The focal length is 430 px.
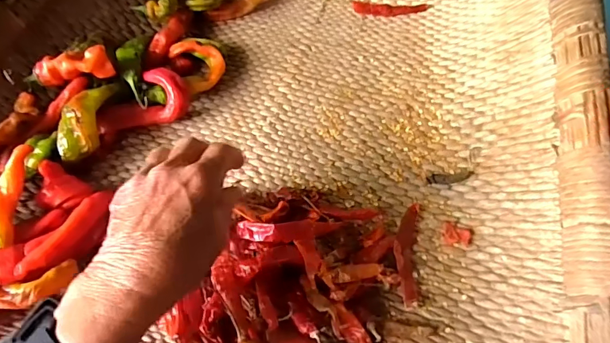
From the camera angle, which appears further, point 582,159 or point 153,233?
point 582,159

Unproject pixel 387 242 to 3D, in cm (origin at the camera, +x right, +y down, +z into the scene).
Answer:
(7.4, 6.4, 38.4)

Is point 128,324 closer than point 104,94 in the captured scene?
Yes

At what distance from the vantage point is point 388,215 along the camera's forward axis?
1.338ft

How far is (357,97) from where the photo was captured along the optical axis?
48.8cm

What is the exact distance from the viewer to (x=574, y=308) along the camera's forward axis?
1.020 ft

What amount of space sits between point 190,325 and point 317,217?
0.458 ft

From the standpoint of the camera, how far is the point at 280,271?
365mm

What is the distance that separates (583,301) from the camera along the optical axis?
0.310 m

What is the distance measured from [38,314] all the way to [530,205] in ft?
1.244

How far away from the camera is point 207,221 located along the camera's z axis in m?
0.264

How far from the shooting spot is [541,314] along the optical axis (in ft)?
1.086

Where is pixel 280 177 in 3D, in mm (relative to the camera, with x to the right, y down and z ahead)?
(-25, 6, 426)

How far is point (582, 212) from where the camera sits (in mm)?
333

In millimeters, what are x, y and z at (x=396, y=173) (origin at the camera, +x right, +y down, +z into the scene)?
(93, 2, 435)

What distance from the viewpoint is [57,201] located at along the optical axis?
37.6 cm

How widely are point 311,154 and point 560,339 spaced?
261 mm

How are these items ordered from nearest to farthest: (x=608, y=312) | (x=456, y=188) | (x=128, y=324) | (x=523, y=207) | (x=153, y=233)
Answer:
(x=128, y=324) < (x=153, y=233) < (x=608, y=312) < (x=523, y=207) < (x=456, y=188)

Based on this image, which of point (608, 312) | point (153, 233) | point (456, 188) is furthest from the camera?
point (456, 188)

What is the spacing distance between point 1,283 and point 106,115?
19.1 cm

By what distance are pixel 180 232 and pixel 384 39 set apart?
40.7 centimetres

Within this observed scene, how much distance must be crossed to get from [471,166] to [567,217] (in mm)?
107
